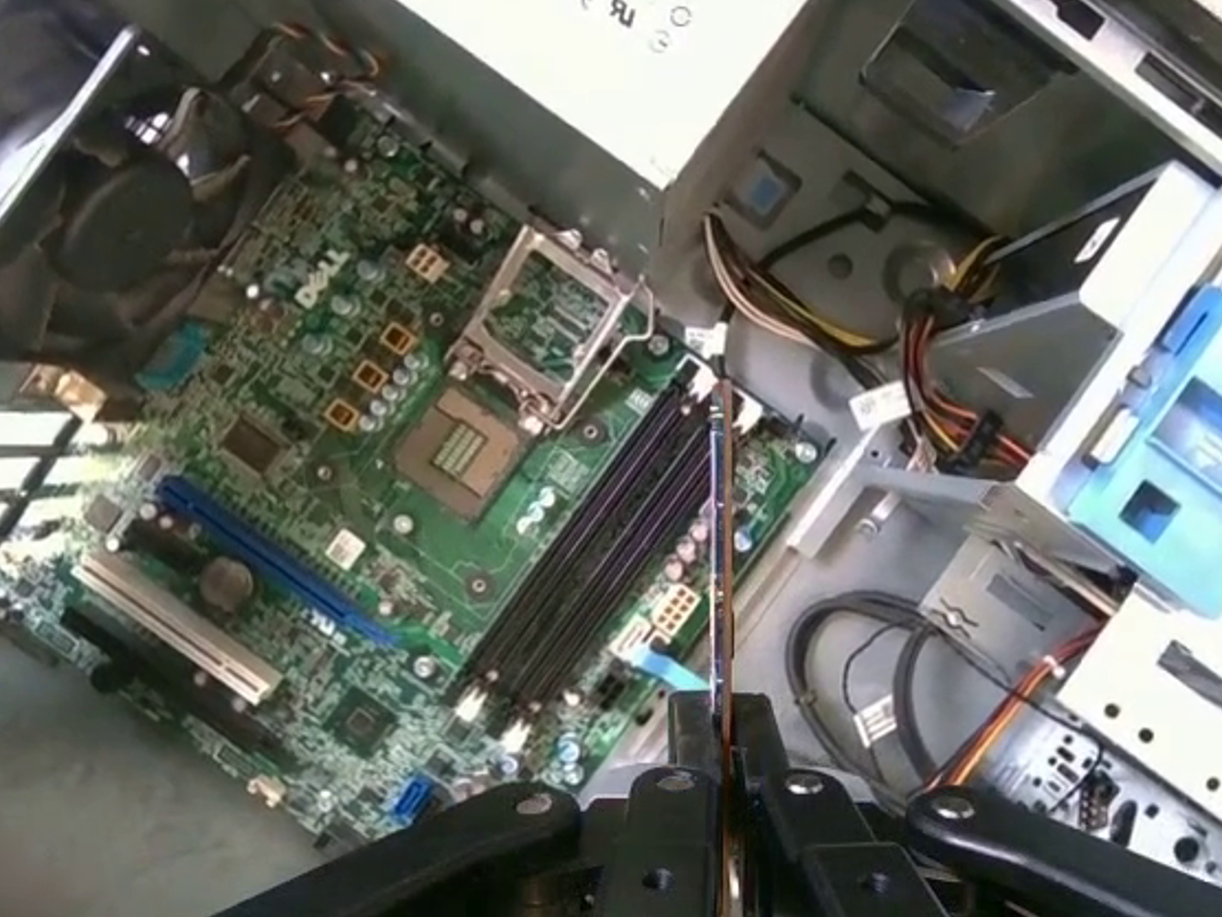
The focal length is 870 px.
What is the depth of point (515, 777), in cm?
34.5
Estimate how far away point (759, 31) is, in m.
0.201
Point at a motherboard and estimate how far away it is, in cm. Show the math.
Location: (387, 531)
Edges: (221, 767), (603, 262)
Span in pixels = sqrt((603 - 221)^2 + (767 - 262)^2) = 633 px
True span: about 24.9 cm
Distance = focal length * true span / span in pixels = 870 * 24.9 / 633 = 34.2 cm
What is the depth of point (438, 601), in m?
0.343
